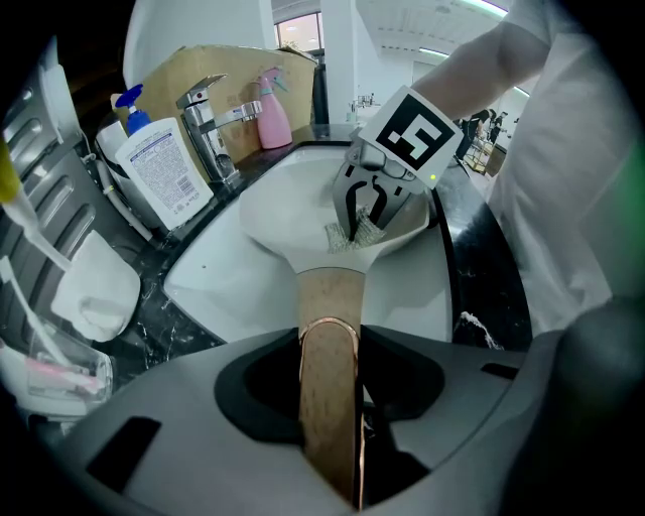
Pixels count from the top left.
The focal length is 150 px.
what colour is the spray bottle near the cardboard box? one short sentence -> the spray bottle is pink.
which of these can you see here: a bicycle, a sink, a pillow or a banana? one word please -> sink
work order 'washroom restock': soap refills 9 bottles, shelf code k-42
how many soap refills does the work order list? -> 9 bottles
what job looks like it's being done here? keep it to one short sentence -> a pan is being scrubbed over a sink.
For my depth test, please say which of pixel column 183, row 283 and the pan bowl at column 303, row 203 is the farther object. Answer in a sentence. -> It's the pan bowl at column 303, row 203.
